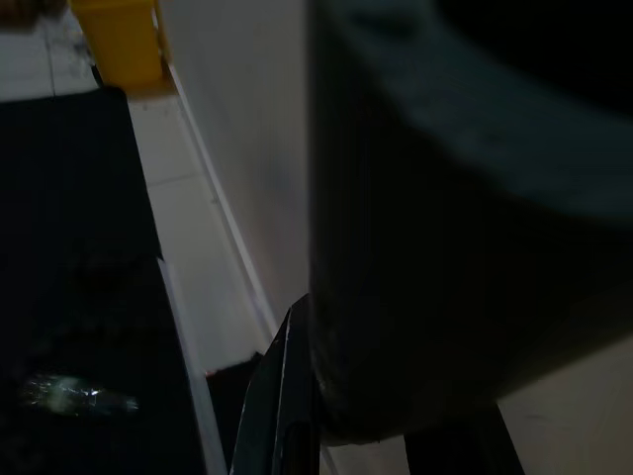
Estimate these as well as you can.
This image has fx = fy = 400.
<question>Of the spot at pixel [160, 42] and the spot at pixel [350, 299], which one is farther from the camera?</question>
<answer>The spot at pixel [160, 42]</answer>
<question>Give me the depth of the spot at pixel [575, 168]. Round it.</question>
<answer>Around 6 centimeters</answer>
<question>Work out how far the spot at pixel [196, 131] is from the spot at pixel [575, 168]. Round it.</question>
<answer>Around 101 centimeters</answer>
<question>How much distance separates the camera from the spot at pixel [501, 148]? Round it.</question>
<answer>Around 6 centimeters</answer>
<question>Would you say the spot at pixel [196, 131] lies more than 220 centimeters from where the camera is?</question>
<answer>No</answer>
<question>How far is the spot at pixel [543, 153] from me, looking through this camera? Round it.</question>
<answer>Around 6 centimeters</answer>
